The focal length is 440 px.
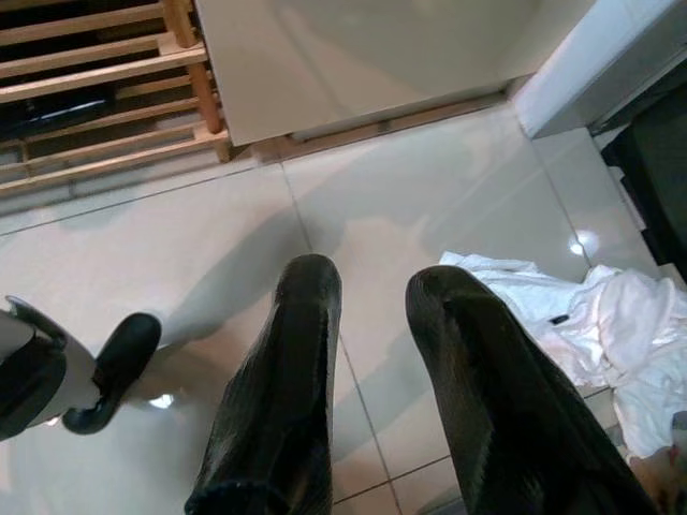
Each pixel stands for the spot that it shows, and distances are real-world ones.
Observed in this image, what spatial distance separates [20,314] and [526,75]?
0.86 m

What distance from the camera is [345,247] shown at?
2.506 feet

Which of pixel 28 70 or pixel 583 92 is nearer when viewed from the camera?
pixel 28 70

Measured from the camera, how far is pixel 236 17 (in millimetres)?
443

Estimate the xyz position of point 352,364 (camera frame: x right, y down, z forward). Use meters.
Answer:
(0.017, 0.184, 0.714)

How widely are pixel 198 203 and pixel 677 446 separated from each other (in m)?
0.87

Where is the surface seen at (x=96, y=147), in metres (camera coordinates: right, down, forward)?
(-0.400, -0.170, 0.703)

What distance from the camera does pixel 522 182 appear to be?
32.28 inches

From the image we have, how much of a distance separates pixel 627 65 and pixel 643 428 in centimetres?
57.5

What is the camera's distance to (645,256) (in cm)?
82.7

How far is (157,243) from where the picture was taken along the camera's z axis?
2.417 ft

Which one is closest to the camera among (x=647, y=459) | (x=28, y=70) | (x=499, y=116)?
(x=28, y=70)

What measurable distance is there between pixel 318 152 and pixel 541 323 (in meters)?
0.50

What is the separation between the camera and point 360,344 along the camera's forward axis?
721 mm

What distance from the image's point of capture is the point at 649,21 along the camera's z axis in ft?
1.91

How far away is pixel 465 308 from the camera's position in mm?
75

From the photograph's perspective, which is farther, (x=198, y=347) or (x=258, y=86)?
(x=198, y=347)

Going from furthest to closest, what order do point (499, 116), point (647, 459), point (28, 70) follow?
point (499, 116) > point (647, 459) > point (28, 70)

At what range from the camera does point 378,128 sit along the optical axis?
84.3 centimetres

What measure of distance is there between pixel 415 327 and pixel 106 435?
2.357ft

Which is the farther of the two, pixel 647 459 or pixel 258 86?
pixel 647 459

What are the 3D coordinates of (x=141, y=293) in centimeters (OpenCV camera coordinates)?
(-33.1, 6.8, 71.3)

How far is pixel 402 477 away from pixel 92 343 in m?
0.53
